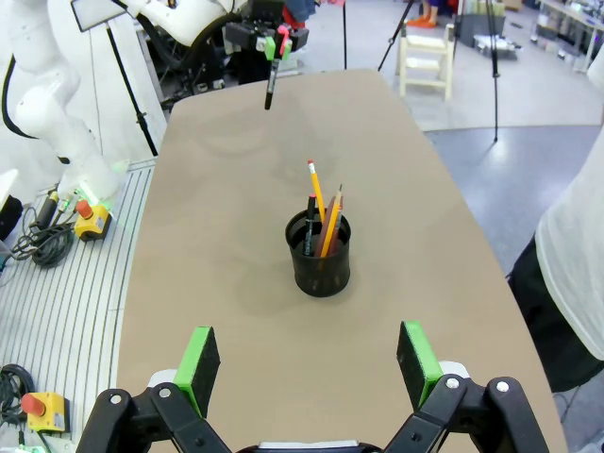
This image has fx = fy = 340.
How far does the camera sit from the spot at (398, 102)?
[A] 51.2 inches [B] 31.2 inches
B
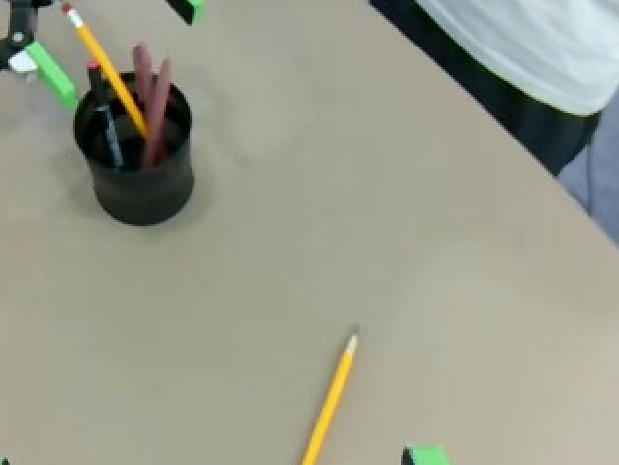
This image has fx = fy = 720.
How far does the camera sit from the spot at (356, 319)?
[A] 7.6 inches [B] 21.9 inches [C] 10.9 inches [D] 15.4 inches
B
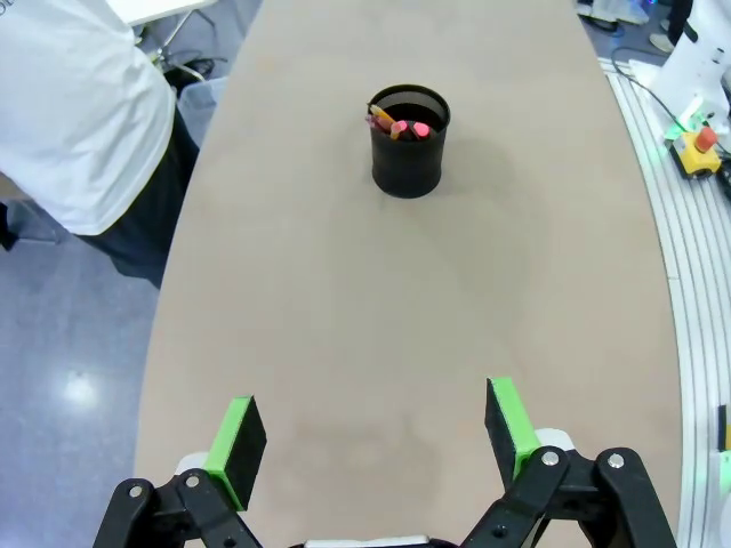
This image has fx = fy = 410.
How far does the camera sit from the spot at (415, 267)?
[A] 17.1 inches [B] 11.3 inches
A
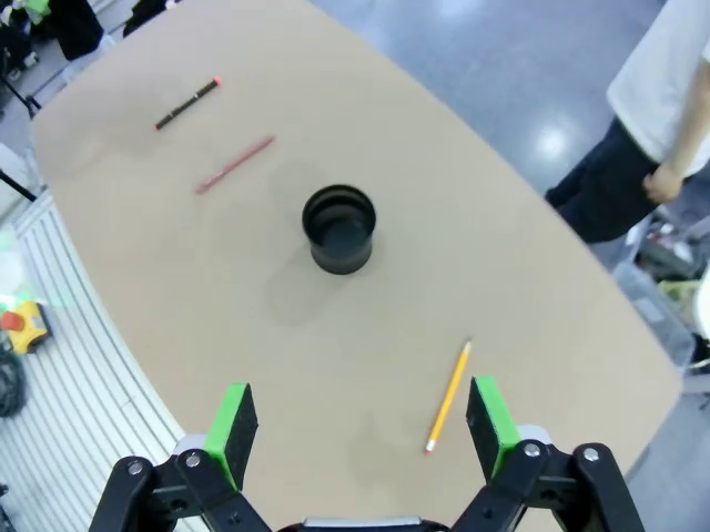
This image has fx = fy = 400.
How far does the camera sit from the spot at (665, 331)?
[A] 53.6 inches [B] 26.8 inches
A
